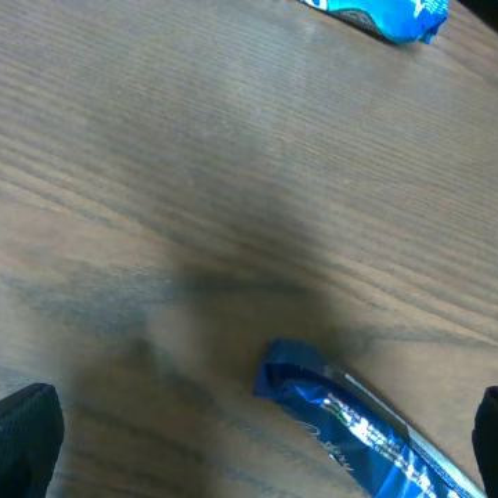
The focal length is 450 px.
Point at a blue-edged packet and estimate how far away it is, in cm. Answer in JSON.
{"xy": [370, 441], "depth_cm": 18.1}
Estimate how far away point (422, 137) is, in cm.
27.0
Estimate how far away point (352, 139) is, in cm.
25.6
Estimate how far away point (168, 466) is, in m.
0.17
